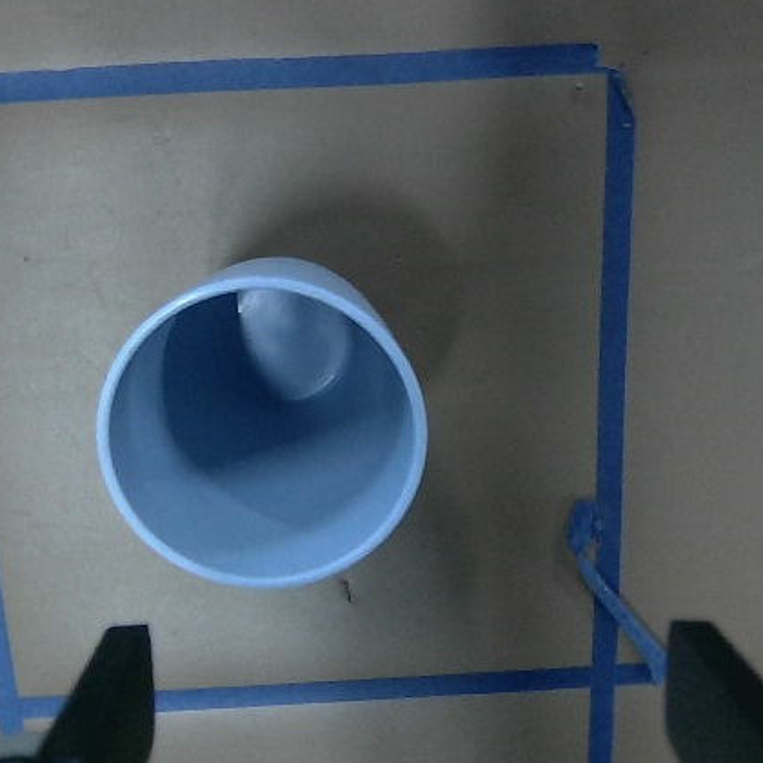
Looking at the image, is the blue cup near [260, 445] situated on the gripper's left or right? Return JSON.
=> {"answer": "left"}
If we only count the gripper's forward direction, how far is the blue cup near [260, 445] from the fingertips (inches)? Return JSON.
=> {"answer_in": 4.7}
